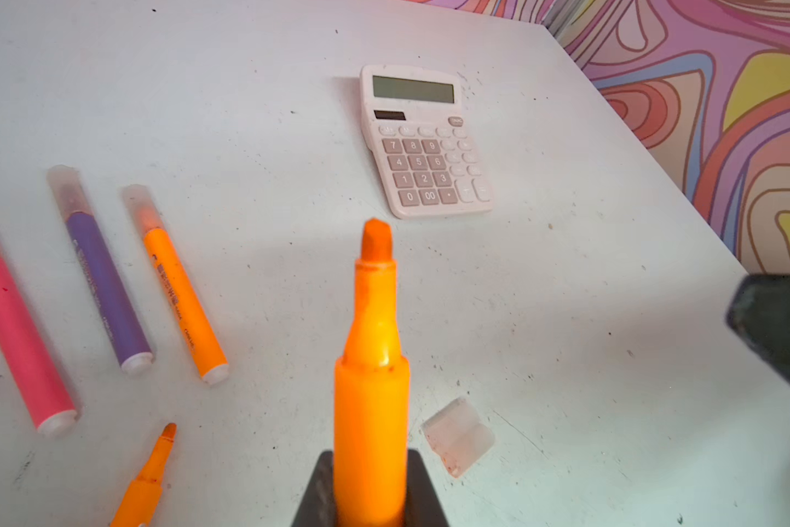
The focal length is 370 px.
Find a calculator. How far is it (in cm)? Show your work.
Position in the image: (413, 124)
Opposite edges: (398, 65), (445, 215)
Span in the image = √((445 - 398)² + (215 - 65)²) = 157 px
Physical span ≈ 14.7 cm
Depth = focal length × physical span / span in the image = 370 × 14.7 / 157 = 34.6 cm
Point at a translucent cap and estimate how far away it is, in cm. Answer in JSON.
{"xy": [63, 177], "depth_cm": 23.7}
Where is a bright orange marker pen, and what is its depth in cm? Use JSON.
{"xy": [194, 325], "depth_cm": 21.3}
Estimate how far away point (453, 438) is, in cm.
23.9
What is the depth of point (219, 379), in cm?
21.2
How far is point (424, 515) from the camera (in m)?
0.063
